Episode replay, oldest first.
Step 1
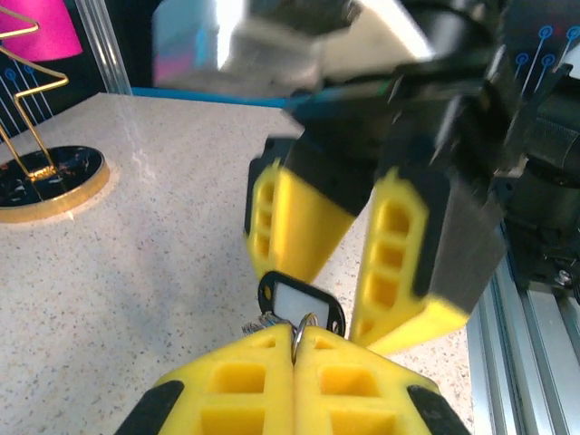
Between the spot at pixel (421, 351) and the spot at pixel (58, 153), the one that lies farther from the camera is the spot at pixel (58, 153).
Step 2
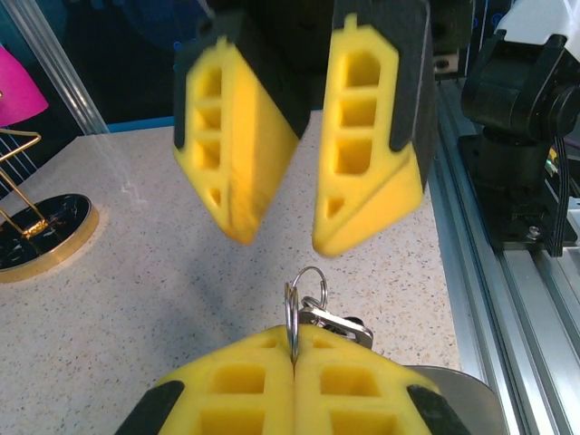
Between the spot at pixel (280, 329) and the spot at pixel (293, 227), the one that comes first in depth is the spot at pixel (280, 329).
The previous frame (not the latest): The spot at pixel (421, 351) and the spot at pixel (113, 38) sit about 811 millimetres from each other.
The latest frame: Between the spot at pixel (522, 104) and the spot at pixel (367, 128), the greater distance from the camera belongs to the spot at pixel (522, 104).
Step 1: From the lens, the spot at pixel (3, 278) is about 344 millimetres away.
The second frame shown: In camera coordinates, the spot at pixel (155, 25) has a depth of 654 millimetres.
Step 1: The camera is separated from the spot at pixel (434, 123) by 103 millimetres.
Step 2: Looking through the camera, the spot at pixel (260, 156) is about 127 millimetres away.
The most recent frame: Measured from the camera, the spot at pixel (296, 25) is 124 millimetres away.
